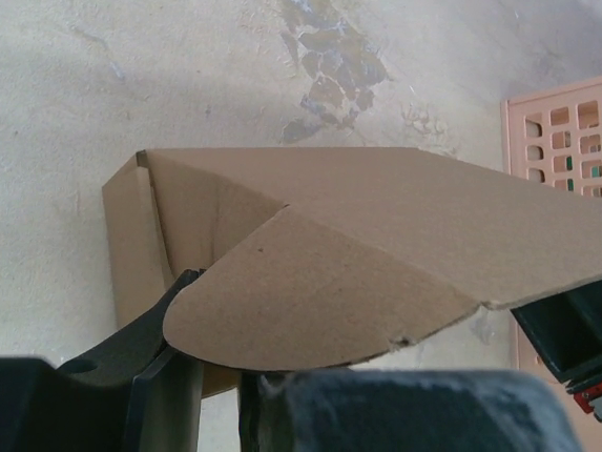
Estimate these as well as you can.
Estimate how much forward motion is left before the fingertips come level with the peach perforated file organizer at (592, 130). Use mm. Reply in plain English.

The forward offset of the peach perforated file organizer at (592, 130) from the gripper's fingertips along the tool axis is 209 mm.

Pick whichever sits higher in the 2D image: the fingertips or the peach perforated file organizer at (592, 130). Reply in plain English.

The peach perforated file organizer at (592, 130) is higher in the 2D image.

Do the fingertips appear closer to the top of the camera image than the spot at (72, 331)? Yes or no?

Yes.

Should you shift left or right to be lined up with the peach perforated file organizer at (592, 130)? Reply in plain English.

To grasp the peach perforated file organizer at (592, 130), the jaws have to slide right.

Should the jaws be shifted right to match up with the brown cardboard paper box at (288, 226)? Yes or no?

Yes

